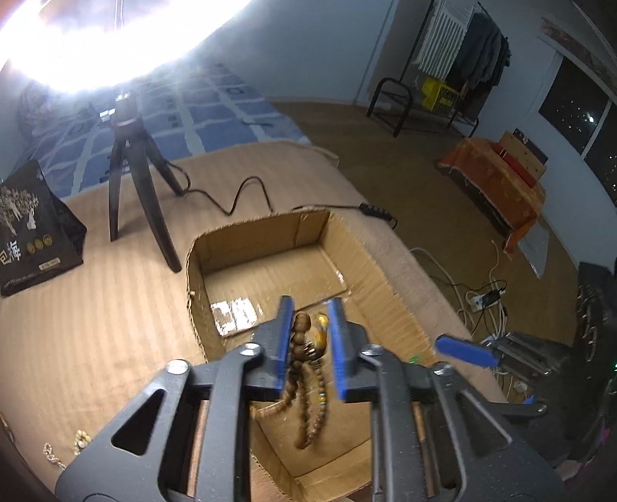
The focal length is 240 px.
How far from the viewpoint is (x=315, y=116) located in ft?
4.692

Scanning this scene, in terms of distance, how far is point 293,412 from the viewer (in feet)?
0.597

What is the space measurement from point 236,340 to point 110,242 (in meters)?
0.228

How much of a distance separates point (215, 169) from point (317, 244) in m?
0.224

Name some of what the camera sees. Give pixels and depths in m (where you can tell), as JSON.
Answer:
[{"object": "black bag", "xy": [35, 232]}, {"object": "open cardboard box", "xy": [262, 226], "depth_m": 0.249}, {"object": "long brown bead necklace", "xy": [303, 348]}, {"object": "ring-light tripod", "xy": [145, 187]}]

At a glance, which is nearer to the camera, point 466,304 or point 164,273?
point 164,273

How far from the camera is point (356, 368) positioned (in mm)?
71

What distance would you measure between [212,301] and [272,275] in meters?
0.075

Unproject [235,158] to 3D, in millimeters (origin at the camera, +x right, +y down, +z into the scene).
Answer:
(-134, -155, 403)

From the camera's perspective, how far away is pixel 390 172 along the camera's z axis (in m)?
1.159

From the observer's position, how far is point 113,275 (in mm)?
222

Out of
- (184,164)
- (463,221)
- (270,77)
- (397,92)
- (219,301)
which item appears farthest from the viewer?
(397,92)

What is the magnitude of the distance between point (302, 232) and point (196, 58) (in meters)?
1.423

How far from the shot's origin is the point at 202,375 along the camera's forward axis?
0.065m

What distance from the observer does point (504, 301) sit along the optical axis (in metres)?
0.782

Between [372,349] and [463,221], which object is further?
[463,221]

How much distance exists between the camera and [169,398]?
4.7 cm

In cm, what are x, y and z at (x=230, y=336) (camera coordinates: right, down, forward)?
(-7.8, 9.3, 21.6)
